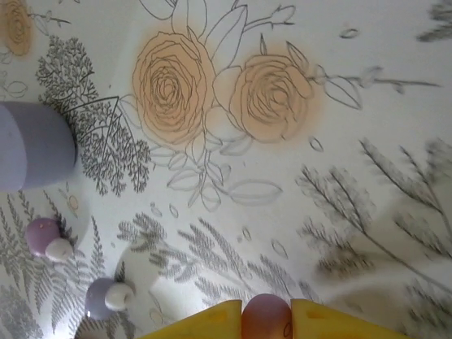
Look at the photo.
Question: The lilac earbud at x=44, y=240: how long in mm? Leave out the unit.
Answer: 26

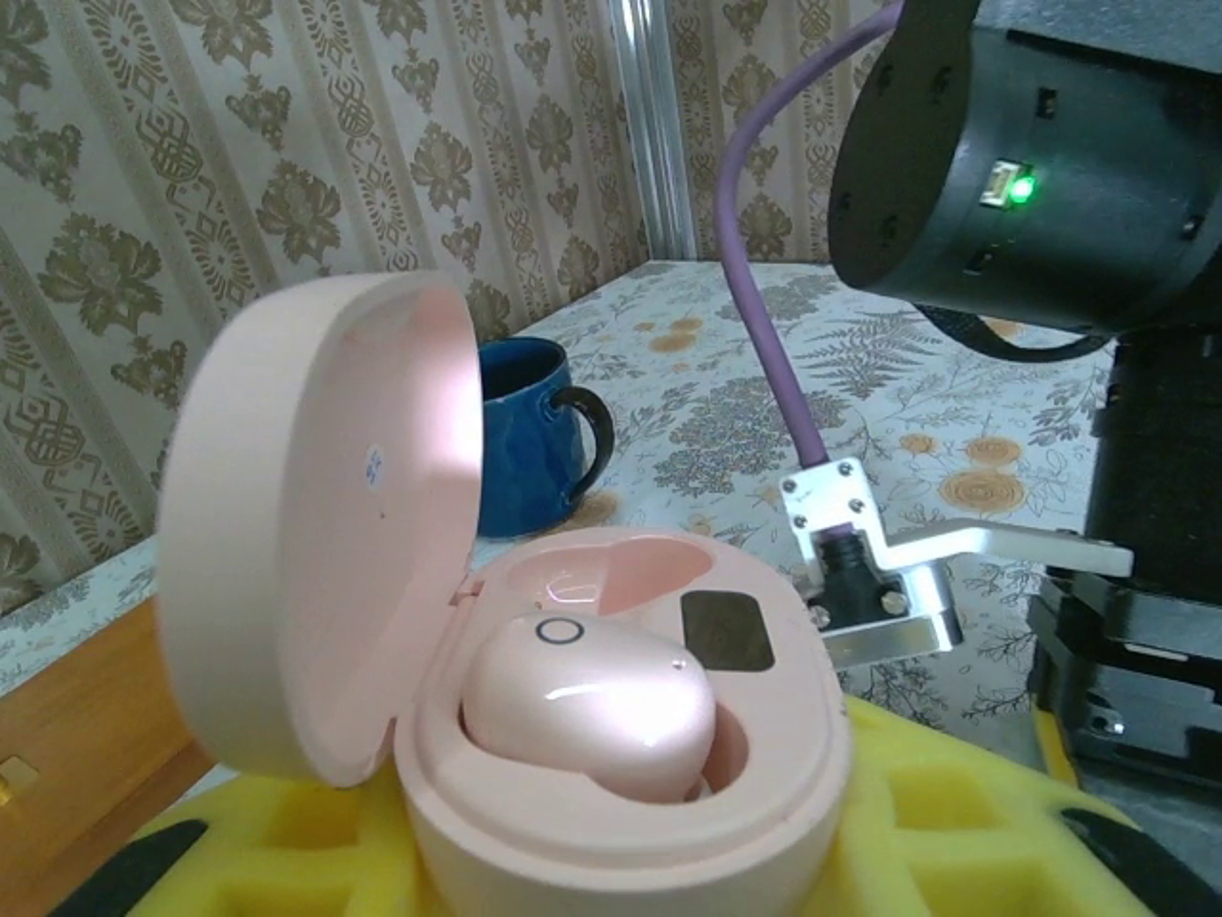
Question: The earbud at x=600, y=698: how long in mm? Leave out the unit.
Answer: 24

